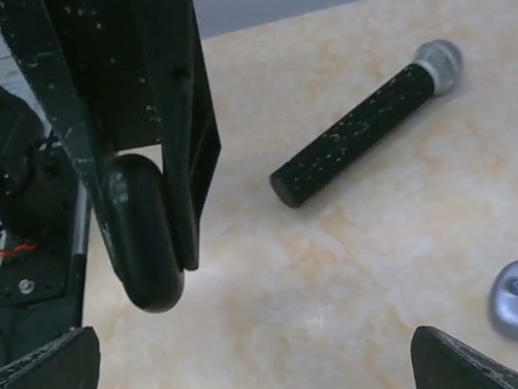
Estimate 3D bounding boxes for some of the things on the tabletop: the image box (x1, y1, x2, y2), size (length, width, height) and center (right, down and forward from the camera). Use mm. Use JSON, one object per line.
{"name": "black microphone", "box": [269, 40, 462, 208], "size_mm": [224, 39, 46], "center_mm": [105, -61, 509]}

